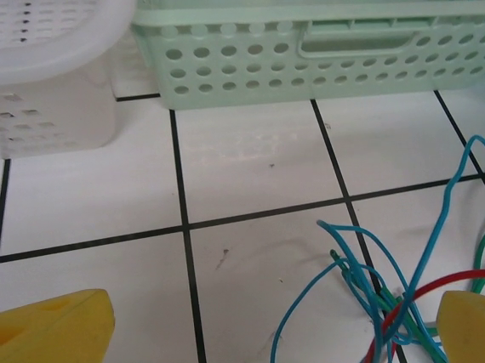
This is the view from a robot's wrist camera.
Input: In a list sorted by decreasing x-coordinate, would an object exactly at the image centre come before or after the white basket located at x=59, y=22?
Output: Before
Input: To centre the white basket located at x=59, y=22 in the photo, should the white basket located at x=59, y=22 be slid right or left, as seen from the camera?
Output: Right
